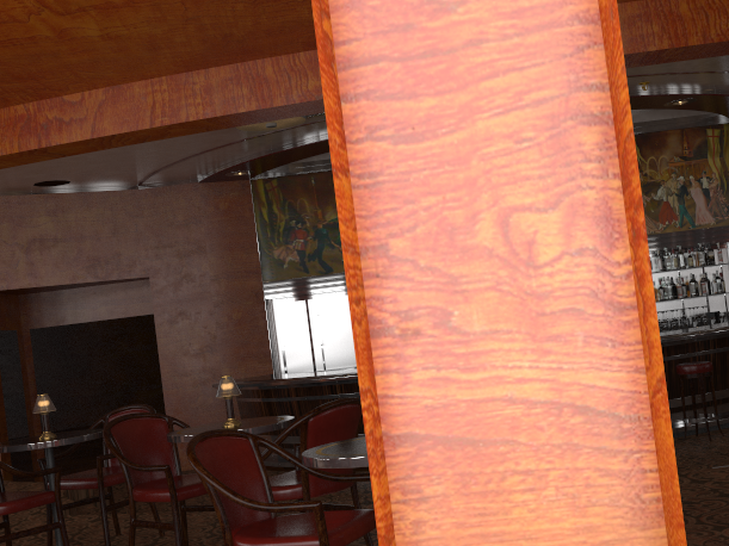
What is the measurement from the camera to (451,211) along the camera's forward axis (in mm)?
1662

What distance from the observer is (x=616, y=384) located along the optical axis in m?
1.62

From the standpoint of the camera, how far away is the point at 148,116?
4.38 m

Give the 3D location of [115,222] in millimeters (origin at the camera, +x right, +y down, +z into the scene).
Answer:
(-3073, -622, 13123)

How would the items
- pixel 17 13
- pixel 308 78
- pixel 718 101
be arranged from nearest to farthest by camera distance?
pixel 17 13
pixel 308 78
pixel 718 101

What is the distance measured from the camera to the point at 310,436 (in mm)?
4765

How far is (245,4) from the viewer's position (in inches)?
140

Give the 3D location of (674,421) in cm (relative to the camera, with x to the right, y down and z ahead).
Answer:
(322, 154, 1088)

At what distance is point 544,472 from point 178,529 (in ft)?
12.6

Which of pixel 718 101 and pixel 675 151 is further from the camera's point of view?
pixel 675 151

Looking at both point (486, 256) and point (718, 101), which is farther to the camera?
point (718, 101)

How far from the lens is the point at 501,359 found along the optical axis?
1644 millimetres

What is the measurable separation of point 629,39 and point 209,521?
421 centimetres

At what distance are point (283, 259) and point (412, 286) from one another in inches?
471

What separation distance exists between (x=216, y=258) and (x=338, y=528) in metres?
9.88

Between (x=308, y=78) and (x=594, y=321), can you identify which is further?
(x=308, y=78)

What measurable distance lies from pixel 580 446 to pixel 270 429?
3569 mm

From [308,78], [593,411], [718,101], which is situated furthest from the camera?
[718,101]

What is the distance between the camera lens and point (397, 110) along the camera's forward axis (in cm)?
168

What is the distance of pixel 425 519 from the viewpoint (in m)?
1.65

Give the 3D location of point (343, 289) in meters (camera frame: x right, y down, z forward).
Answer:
(-0.27, 0.21, 13.56)

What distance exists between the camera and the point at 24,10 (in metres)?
3.35

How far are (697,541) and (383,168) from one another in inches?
141
